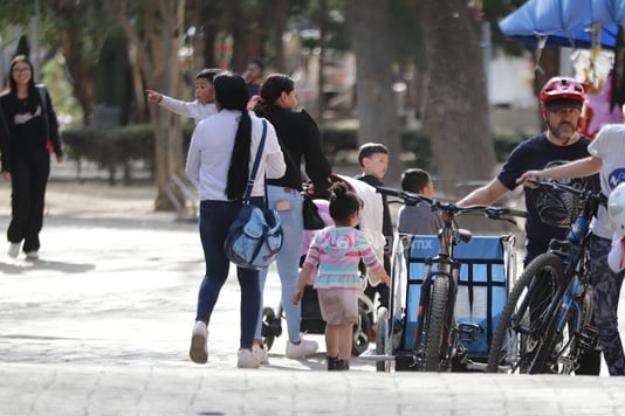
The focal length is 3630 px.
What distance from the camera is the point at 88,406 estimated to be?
13.1 metres

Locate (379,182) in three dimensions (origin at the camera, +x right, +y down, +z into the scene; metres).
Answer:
(0.38, -0.14, 20.70)

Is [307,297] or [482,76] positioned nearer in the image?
[307,297]

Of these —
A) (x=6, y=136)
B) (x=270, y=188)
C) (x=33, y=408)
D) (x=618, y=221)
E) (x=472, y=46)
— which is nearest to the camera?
(x=33, y=408)

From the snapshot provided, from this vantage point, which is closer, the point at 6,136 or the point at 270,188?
the point at 270,188

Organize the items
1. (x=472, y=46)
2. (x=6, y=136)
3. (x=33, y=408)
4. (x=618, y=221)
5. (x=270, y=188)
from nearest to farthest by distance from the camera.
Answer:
1. (x=33, y=408)
2. (x=618, y=221)
3. (x=270, y=188)
4. (x=6, y=136)
5. (x=472, y=46)

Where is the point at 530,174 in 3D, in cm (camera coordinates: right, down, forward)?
(102, -16, 1699)

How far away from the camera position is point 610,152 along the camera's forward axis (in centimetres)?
1669

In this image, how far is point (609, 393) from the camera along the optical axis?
13.6 meters

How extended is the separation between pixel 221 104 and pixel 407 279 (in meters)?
1.44

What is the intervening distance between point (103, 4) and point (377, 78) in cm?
1179

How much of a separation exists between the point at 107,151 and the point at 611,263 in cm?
4720

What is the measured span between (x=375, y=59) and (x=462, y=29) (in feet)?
53.1

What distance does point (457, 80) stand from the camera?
123 feet

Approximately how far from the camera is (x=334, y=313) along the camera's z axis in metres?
18.4

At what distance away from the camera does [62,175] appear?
229 feet

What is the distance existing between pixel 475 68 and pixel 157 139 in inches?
386

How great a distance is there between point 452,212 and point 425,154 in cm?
5274

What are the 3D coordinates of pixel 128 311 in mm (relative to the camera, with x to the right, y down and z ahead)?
(-1258, 707, 24777)

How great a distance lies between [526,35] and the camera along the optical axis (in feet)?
115

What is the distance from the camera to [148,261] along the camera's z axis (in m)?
32.5

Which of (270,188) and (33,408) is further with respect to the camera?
(270,188)

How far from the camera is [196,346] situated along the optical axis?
18476mm
